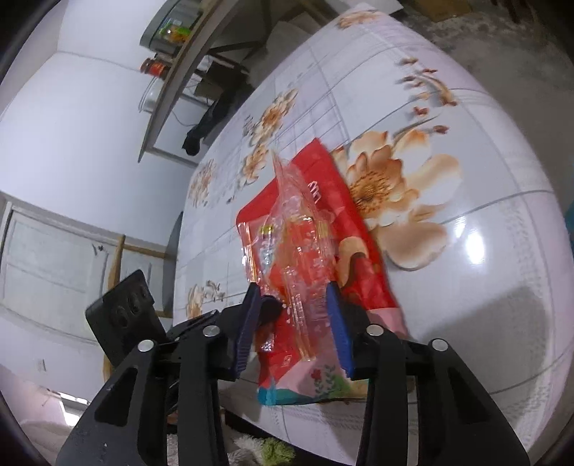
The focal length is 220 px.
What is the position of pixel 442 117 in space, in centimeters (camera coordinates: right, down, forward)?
(13.1, -10.6, 14.0)

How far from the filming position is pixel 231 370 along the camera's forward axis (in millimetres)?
66

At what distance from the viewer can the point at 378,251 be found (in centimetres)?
16.1

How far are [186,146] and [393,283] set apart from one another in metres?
1.435

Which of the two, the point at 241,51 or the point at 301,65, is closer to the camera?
the point at 301,65

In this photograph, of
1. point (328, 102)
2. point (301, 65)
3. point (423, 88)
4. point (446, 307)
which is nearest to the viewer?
point (446, 307)

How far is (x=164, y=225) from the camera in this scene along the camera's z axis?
1.439 metres

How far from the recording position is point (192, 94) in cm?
137.9

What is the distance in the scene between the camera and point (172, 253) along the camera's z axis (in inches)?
44.23

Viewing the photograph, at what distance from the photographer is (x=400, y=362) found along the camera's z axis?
0.202 ft

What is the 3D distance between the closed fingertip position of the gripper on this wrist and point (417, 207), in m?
0.110

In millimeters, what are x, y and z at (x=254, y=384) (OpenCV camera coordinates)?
(-50, 186, 235)

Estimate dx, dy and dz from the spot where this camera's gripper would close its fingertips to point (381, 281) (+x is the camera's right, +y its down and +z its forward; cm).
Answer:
(6.2, -0.6, 1.8)

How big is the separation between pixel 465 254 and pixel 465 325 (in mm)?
46

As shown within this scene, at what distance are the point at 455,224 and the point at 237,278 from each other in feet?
0.909

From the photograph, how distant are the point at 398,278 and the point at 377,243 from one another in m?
0.033

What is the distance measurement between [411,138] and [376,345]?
16.9 cm

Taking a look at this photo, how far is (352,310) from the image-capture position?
0.096 metres

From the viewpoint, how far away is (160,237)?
1410 millimetres

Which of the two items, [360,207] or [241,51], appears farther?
[241,51]

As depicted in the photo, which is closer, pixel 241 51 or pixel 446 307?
pixel 446 307

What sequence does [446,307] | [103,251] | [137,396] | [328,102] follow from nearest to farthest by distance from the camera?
1. [137,396]
2. [446,307]
3. [328,102]
4. [103,251]

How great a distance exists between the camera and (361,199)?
0.186 m

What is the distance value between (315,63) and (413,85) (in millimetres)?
239

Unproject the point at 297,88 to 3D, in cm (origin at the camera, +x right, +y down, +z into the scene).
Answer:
(0.8, -27.2, 33.6)

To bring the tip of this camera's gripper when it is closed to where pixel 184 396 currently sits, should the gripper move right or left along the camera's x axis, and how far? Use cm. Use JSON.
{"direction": "left", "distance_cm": 3.4}

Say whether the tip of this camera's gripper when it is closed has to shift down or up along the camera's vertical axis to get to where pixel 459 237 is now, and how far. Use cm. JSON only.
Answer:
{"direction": "up", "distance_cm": 3.7}
